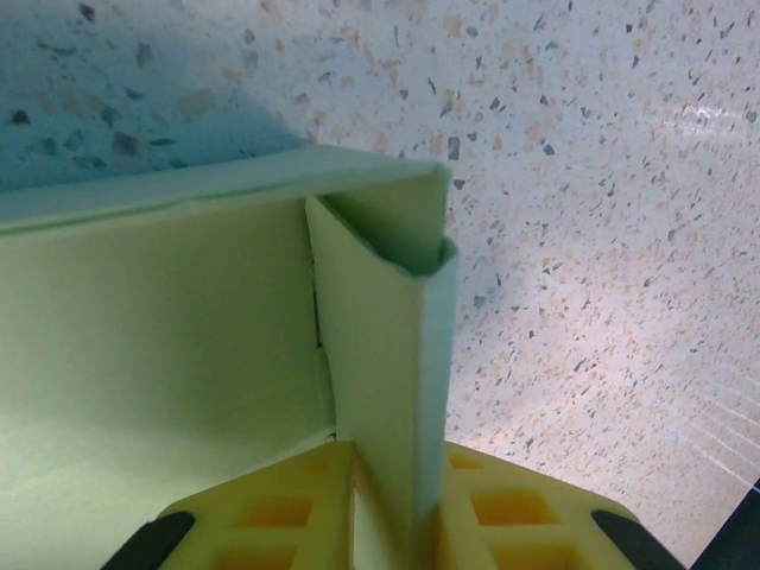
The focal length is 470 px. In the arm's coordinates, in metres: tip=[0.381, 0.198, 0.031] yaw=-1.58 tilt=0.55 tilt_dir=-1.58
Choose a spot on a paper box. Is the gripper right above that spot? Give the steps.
Paper box: pixel (196, 315)
Spot straight below the gripper: (351, 415)
Error right in the picture ≈ -0.027 m
Error up in the picture ≈ 0.035 m
Picture right, in the arm's axes = (cos(yaw), sin(yaw)) = (cos(-1.58), sin(-1.58)) = (-0.009, -1.000)
Picture up, in the arm's axes = (-sin(yaw), cos(yaw)) = (1.000, -0.009)
Move = error right * picture right + error up * picture up = -0.027 * (-0.009, -1.000) + 0.035 * (1.000, -0.009) = (0.035, 0.027) m
Goal = tip + move = (0.381, 0.198) + (0.035, 0.027) = (0.416, 0.225) m
Length of the move = sqrt(0.035^2 + 0.027^2) = 0.044 m
Lined up (within 0.02 m)? 0.044 >= 0.02, so no
